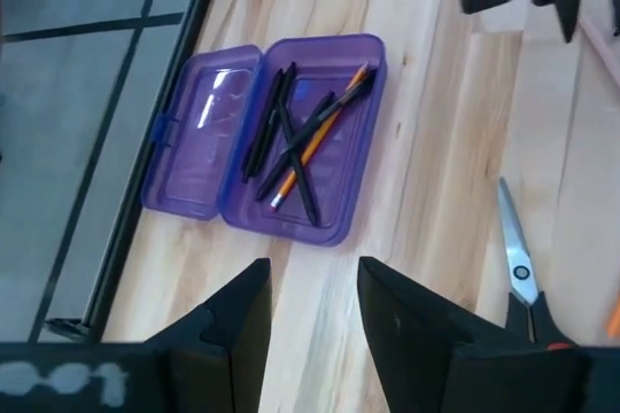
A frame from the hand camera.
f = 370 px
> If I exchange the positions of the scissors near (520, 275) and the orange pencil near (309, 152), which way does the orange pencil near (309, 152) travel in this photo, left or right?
right
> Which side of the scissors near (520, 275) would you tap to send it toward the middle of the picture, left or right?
right
